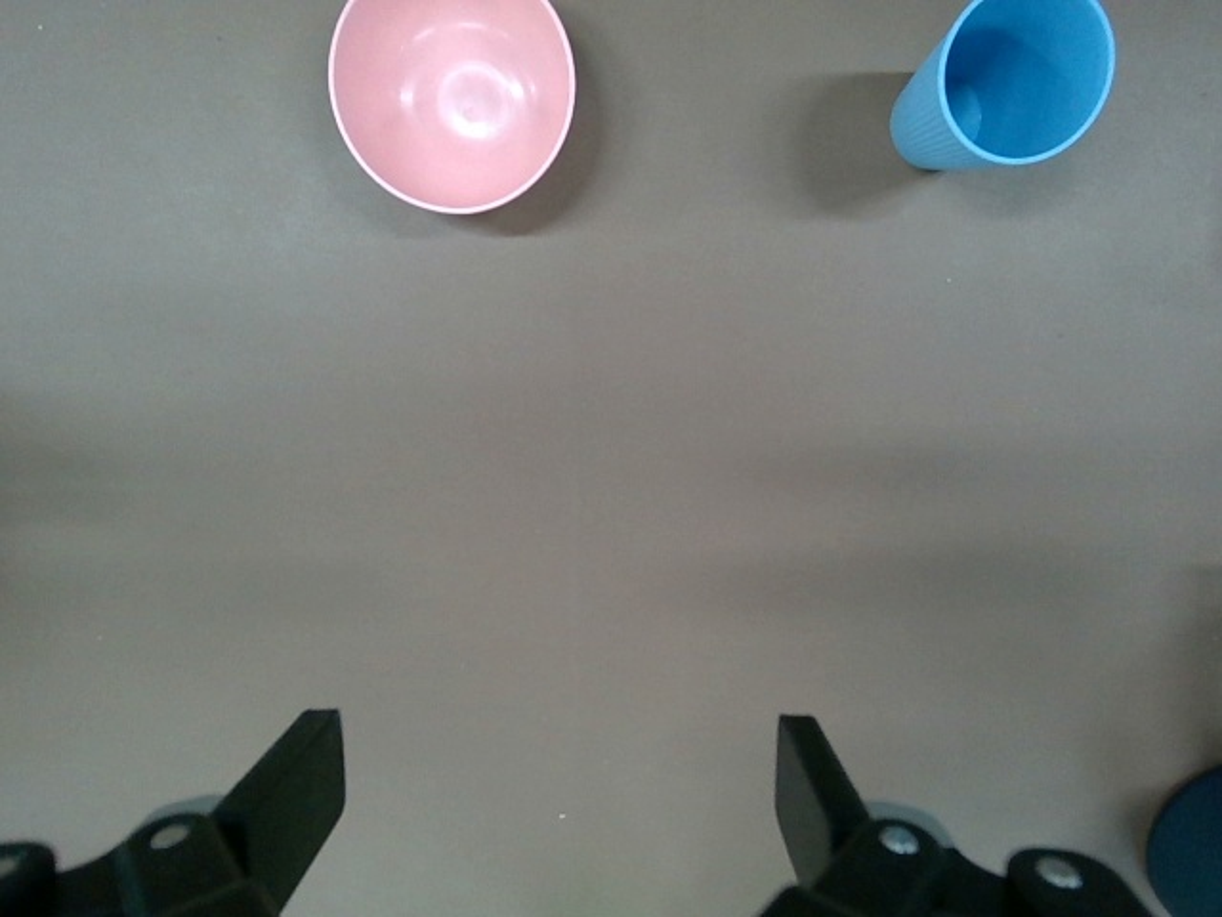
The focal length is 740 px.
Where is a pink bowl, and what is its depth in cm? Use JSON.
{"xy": [451, 90], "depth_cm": 44.1}
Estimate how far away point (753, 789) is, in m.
0.559
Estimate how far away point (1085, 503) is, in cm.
50.4
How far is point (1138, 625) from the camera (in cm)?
52.4
